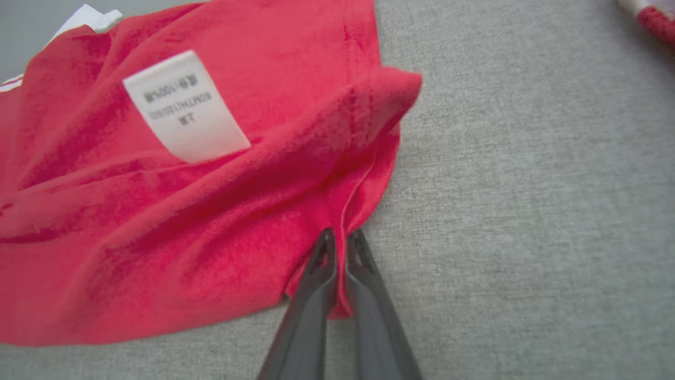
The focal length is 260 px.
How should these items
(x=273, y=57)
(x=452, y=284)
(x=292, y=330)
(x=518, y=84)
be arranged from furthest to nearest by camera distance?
(x=273, y=57)
(x=518, y=84)
(x=452, y=284)
(x=292, y=330)

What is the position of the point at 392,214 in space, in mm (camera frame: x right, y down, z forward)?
(22, 10, 99)

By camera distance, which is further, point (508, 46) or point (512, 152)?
point (508, 46)

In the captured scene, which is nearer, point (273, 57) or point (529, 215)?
point (529, 215)

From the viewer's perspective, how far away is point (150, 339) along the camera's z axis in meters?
0.102

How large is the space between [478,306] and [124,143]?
7.35 inches

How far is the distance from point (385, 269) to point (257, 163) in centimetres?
5.7

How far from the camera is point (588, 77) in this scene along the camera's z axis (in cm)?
10.6

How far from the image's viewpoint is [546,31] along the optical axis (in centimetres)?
12.0

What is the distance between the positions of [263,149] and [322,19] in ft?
0.341

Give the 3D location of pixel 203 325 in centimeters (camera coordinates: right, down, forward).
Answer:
(-5.1, 5.3, 10.0)

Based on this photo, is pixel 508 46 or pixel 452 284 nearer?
pixel 452 284

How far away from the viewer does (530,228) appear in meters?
0.088

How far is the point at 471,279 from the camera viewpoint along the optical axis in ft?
0.282

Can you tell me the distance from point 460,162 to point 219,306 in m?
0.106

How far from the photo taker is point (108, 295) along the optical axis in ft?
0.335

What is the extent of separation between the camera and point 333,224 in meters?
0.098

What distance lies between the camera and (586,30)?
0.116 metres

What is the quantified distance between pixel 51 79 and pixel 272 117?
0.183m

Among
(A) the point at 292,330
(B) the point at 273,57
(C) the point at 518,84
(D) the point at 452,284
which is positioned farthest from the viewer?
(B) the point at 273,57

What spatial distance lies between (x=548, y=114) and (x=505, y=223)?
0.167ft

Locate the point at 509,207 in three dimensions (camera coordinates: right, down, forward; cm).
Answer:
(6.2, 0.7, 9.3)

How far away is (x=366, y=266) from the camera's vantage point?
0.078 m
